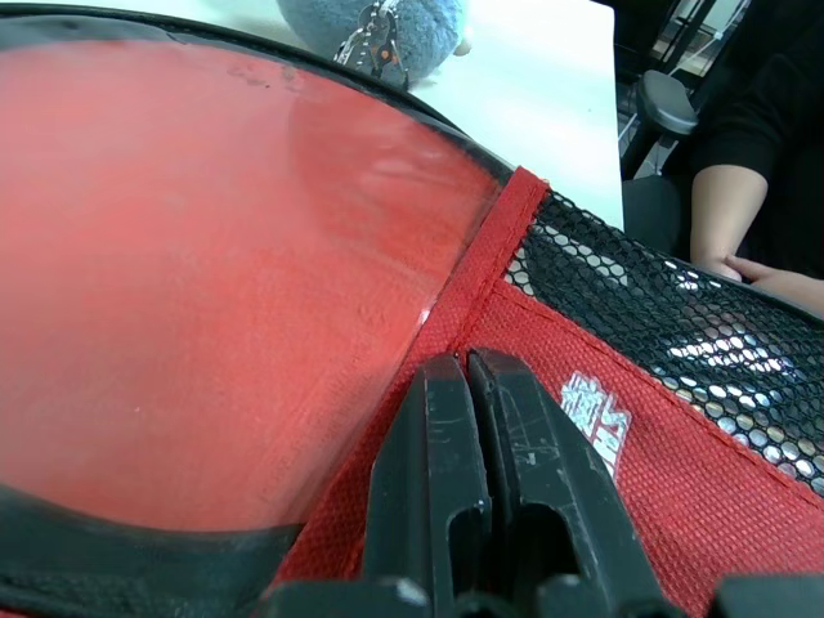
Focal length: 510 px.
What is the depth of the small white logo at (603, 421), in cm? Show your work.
Real size ~ 1.7 cm
Edges: (570, 377), (621, 446)
Size in pixels = sqrt((621 - 570)**2 + (446 - 377)**2) = 86 px
Distance from the camera = focal length * real size / size in pixels = 510 * 1.7 / 86 = 10.1 cm
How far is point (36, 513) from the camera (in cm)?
7.6
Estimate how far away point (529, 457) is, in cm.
6.6
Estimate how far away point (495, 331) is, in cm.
11.4
